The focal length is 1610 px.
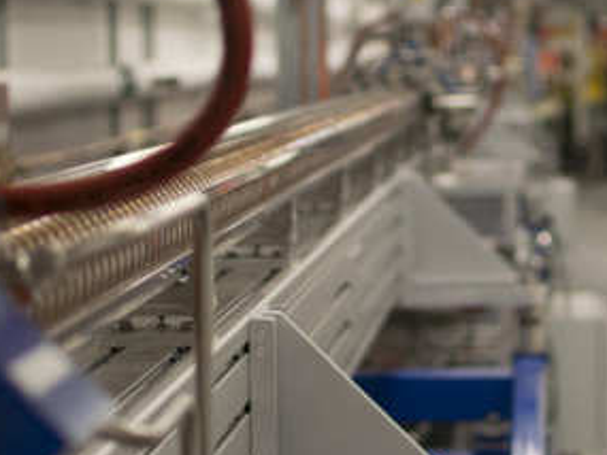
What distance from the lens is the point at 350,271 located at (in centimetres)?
283

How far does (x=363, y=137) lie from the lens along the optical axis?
3.33 meters

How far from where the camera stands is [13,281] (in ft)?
3.40

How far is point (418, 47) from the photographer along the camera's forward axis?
5119 mm

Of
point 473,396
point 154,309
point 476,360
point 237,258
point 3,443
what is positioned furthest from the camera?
point 476,360

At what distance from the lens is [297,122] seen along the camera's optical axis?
2914 millimetres

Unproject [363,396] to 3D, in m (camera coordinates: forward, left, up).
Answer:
(1.84, -0.07, -0.19)

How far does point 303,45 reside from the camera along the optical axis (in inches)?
160

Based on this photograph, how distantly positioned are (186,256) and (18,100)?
248 cm

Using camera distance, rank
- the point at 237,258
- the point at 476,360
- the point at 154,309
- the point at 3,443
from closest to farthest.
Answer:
1. the point at 3,443
2. the point at 154,309
3. the point at 237,258
4. the point at 476,360

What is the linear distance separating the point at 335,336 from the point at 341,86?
2.28m

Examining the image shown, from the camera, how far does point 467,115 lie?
518cm

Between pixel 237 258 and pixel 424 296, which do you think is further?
pixel 424 296

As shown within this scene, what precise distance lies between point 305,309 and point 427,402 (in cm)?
101

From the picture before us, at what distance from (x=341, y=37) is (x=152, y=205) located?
9.03m

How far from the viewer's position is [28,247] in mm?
1112

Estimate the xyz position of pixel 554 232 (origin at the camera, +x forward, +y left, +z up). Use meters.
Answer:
(6.34, -1.00, -0.02)

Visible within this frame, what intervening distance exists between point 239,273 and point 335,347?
416 millimetres

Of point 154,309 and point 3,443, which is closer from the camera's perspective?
point 3,443

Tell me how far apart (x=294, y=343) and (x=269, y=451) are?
0.42 ft

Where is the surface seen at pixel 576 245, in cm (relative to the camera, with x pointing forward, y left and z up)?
(1015, -173, -12)

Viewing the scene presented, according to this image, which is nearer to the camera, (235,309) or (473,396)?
(235,309)

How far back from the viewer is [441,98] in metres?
5.07
